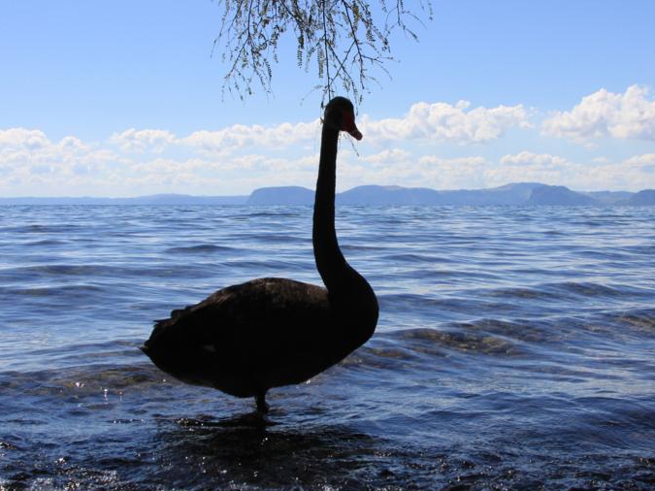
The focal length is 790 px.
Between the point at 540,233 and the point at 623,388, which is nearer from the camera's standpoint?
the point at 623,388

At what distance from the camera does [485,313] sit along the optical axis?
9.97 m

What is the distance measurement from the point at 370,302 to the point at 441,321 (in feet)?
13.8

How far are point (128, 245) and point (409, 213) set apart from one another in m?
34.3

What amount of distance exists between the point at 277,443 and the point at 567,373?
10.4ft

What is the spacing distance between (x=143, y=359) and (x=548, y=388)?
371 cm

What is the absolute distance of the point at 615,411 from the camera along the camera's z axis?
5575 millimetres

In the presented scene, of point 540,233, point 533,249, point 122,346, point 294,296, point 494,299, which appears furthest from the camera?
point 540,233

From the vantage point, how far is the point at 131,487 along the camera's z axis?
4.06 m

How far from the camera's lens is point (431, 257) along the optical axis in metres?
17.9

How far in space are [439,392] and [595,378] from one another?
1462 mm

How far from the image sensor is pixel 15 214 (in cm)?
4313

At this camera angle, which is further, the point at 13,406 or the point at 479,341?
the point at 479,341

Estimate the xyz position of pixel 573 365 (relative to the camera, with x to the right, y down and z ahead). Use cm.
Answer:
(235, 114, 740)

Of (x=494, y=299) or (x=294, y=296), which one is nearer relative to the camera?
(x=294, y=296)

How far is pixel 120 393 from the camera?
651cm

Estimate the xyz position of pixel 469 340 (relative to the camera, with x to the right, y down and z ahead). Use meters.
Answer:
(1.55, 1.03, 8.57)

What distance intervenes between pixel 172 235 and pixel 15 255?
798cm

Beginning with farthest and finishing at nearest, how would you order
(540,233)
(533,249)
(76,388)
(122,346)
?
(540,233) > (533,249) > (122,346) > (76,388)

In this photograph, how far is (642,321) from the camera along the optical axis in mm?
9650

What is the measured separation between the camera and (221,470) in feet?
14.5

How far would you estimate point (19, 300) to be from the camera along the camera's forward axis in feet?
37.3

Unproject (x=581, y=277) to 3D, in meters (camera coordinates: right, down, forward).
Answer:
(4.49, 0.56, 13.74)
